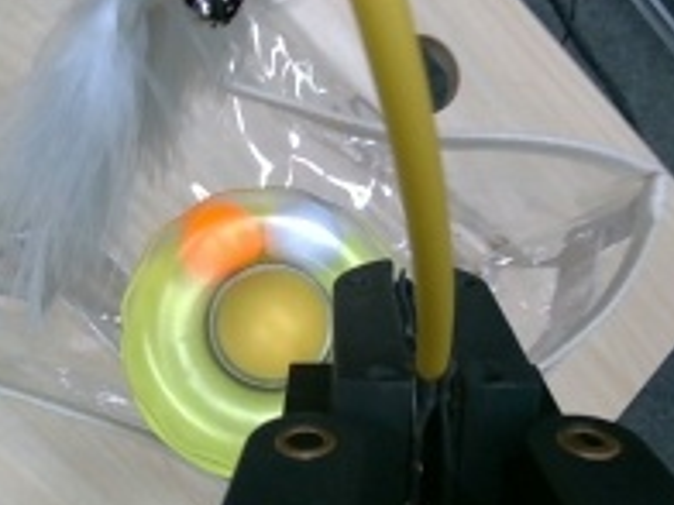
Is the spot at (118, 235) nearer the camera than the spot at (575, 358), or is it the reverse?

spot at (118, 235)

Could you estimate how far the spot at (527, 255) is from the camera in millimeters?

454

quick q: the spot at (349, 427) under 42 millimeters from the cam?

No.

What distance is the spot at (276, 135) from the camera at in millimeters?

439

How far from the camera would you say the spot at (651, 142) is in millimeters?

1269

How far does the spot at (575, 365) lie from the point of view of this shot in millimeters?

486

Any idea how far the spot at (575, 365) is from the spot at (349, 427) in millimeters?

442

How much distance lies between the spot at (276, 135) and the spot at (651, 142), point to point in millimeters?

1013

